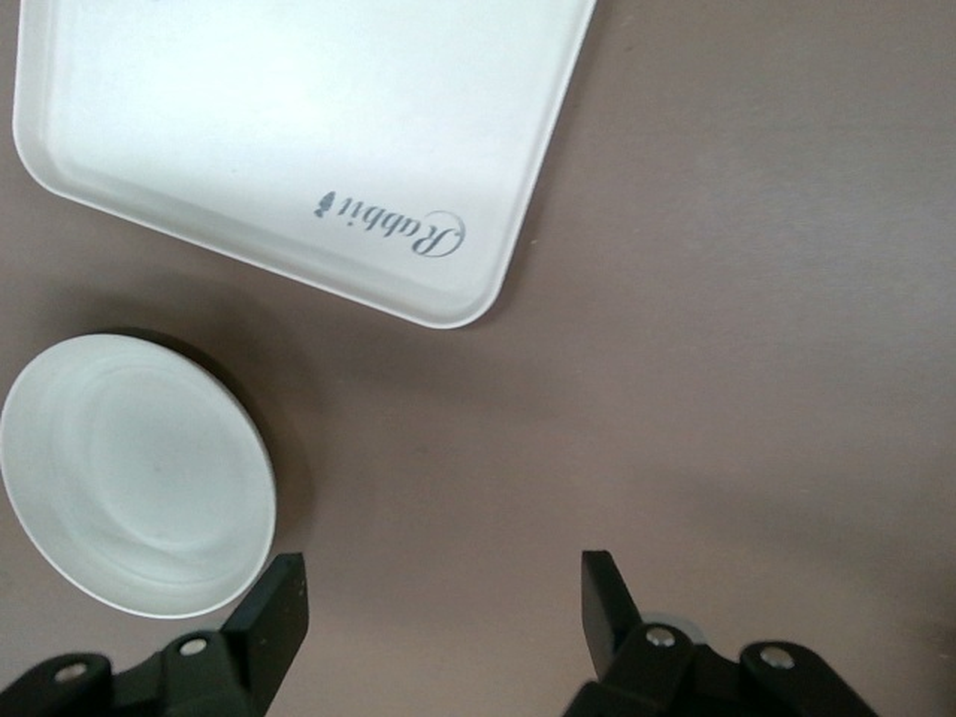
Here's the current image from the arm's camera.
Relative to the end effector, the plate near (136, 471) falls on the left.
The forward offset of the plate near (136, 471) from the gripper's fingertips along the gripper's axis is 23 centimeters.
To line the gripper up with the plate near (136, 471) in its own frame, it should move 22 centimeters left and 4 centimeters down.
